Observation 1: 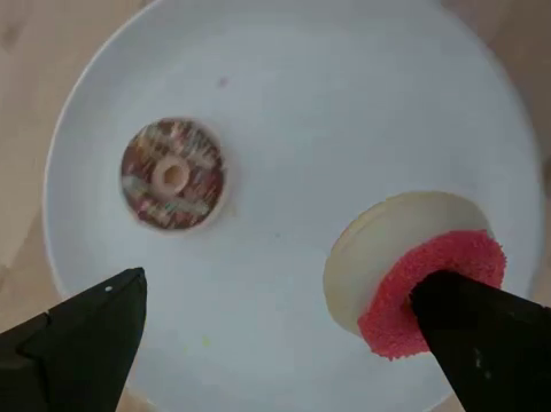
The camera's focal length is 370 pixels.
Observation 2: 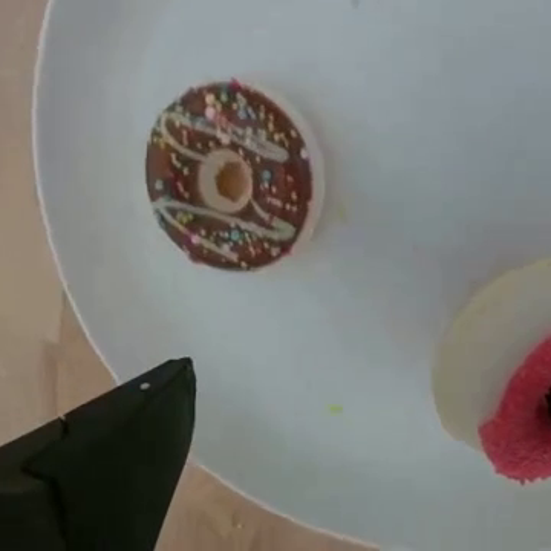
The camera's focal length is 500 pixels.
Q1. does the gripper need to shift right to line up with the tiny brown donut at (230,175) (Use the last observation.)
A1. no

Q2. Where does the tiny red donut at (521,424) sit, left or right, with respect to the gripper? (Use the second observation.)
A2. right

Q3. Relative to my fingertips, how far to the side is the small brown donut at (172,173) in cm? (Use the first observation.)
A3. left by 3.9 centimetres

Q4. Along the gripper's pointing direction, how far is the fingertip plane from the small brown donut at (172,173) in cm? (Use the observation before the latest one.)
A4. 5.4 centimetres

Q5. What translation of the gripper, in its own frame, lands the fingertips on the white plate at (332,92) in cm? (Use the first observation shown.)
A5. right by 2.8 centimetres / up by 4.8 centimetres / forward by 6.8 centimetres

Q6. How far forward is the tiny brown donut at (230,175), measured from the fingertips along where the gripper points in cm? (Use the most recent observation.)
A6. 2.8 centimetres

